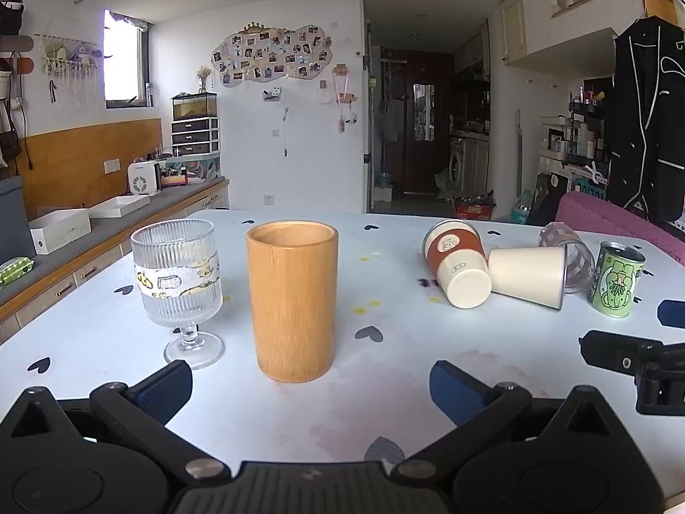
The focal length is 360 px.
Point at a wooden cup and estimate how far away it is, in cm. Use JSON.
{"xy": [291, 257], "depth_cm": 24.3}
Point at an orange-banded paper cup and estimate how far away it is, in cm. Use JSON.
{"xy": [455, 255], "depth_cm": 39.2}
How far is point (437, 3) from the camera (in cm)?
199.7
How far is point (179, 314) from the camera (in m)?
0.274
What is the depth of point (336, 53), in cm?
221.8
